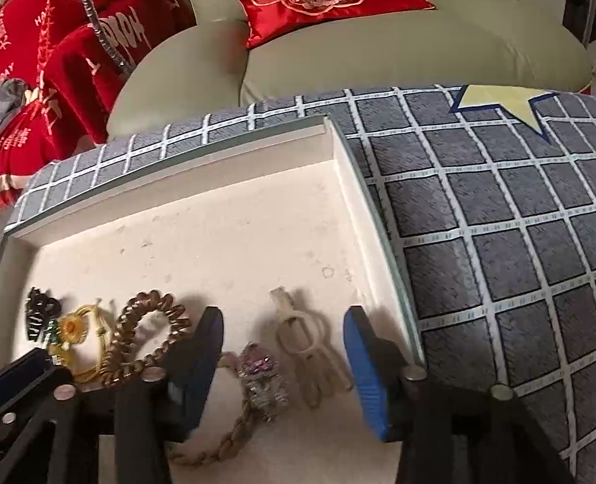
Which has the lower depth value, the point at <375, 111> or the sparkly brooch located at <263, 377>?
That would be the sparkly brooch located at <263, 377>.
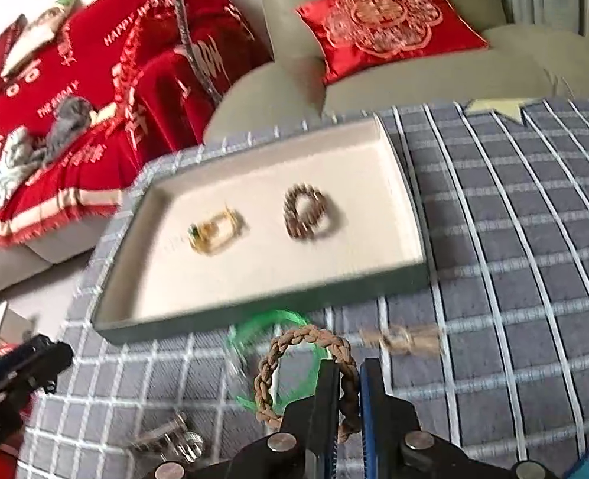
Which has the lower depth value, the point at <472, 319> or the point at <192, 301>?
That would be the point at <472, 319>.
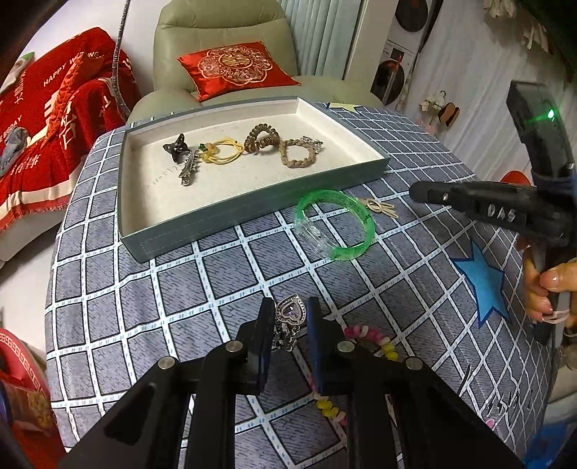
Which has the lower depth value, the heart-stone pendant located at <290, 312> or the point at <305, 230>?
That would be the heart-stone pendant located at <290, 312>.
